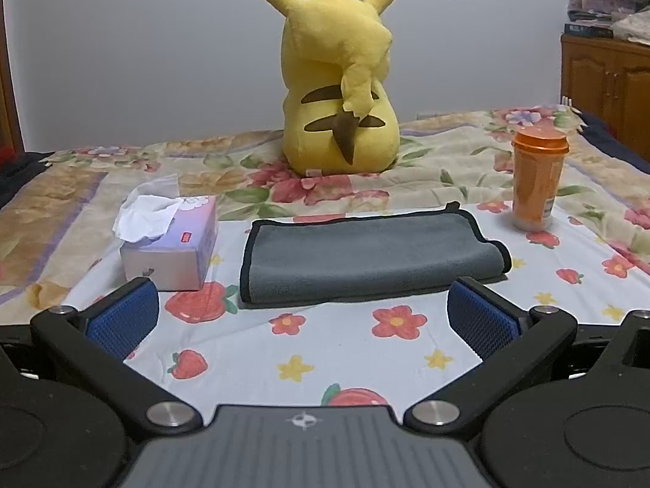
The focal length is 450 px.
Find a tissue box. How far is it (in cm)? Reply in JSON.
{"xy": [176, 259], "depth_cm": 47.0}
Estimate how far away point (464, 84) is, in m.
1.90
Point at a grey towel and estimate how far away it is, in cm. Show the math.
Position in the image: (384, 256)
Endpoints: (242, 266), (501, 243)
Apparent size = √((501 - 242)² + (266 - 243)²) = 260 px
Real size ≈ 29.9 cm
Distance = focal length × real size / apparent size = 450 × 29.9 / 260 = 51.8 cm
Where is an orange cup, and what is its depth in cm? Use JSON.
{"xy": [542, 150], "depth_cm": 52.6}
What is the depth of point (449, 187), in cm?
77.8
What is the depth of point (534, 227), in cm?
56.7
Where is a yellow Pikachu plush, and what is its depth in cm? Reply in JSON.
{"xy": [340, 120], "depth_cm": 81.0}
